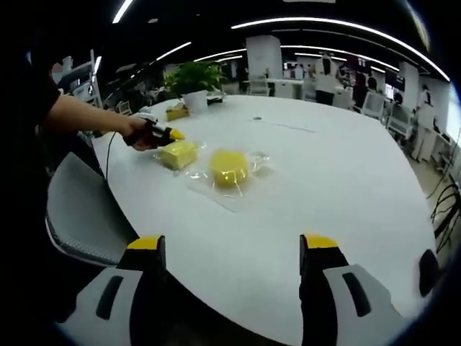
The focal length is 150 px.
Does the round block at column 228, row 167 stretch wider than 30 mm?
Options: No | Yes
Yes
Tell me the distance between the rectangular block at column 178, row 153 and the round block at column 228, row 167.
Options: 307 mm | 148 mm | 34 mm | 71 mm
148 mm
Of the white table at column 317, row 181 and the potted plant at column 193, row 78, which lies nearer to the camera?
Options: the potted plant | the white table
the white table
